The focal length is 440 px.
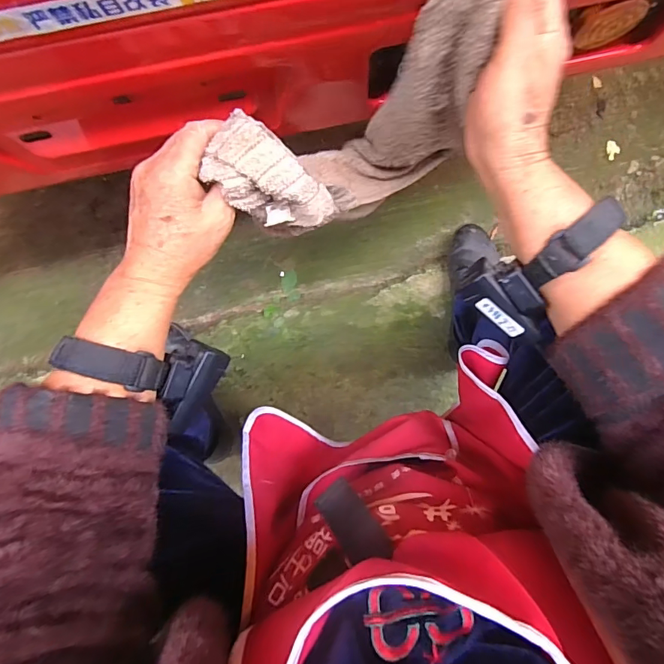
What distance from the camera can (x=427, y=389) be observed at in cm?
81.9

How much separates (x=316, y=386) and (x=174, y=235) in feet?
1.803

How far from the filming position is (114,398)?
0.978 ft

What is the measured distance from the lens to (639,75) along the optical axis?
819mm

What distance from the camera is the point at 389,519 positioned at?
0.344 meters

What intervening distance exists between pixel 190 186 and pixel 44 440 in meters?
0.181

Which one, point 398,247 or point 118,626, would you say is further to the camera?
point 398,247

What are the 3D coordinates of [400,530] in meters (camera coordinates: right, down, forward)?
(0.052, 0.143, 0.333)

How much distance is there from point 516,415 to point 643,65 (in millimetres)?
894

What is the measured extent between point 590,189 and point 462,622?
2.903ft

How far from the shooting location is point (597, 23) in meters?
0.352

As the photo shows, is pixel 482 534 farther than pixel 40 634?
Yes

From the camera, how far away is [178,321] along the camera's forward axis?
0.883 meters

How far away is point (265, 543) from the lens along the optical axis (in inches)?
17.08

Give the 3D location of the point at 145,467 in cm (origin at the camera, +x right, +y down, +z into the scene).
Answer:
(-12.3, 8.8, 31.6)

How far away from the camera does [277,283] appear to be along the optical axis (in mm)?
897

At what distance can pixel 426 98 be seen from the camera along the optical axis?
348 millimetres

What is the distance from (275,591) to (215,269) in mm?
657

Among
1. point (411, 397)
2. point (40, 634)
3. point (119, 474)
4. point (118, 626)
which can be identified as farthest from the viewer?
point (411, 397)

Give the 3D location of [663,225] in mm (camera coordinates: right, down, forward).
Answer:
(637, -204, 774)

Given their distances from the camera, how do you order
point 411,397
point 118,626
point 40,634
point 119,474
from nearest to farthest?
point 40,634 < point 118,626 < point 119,474 < point 411,397

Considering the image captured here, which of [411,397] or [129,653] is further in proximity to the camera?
[411,397]

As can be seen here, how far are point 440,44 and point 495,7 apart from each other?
0.051 meters
